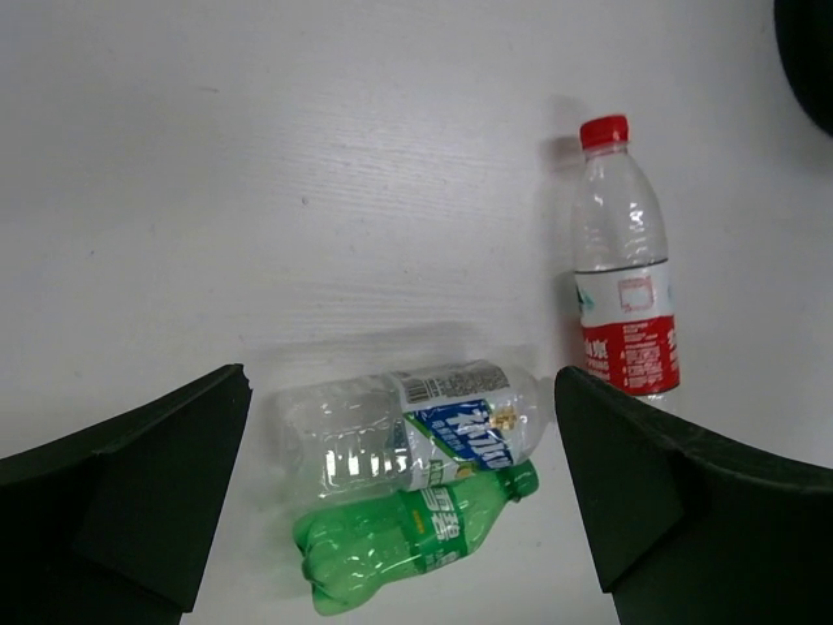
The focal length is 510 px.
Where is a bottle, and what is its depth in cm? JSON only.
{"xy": [362, 546], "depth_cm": 30.1}
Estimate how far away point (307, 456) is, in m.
0.293
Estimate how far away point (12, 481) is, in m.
0.070
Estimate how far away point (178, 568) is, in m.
0.108
